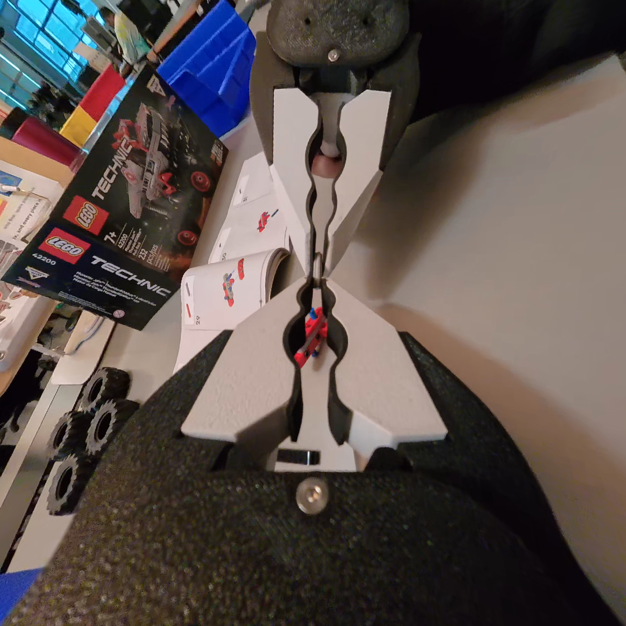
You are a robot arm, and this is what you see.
Q: How far is the white table at pixel (x=482, y=265) away from the spot at pixel (x=303, y=174)? Measure in cm. No need to be exact.
A: roughly 12 cm
Q: does the camera sit more than 20 cm from the dark set box at pixel (x=125, y=209)
True or false?
A: true
Q: Which has the larger depth value, the white table at pixel (x=482, y=265) or the open instruction booklet at pixel (x=233, y=283)?
A: the open instruction booklet
Q: Tell me the distance between the camera and the short grey axle at pixel (x=317, y=265). Measure in cm. No need to be exact.
A: roughly 15 cm
Q: Tell me the distance from the viewpoint to the spot at pixel (x=355, y=272). Measure in cm. No need to be exact.
A: roughly 21 cm
Q: The open instruction booklet at pixel (x=233, y=283) from the short grey axle at pixel (x=317, y=265), distance? Measure in cm. No need to be exact.
A: roughly 13 cm
Q: Quick sanity check: the spot at pixel (x=160, y=96) more than 16 cm out from the camera? True or false?
A: true
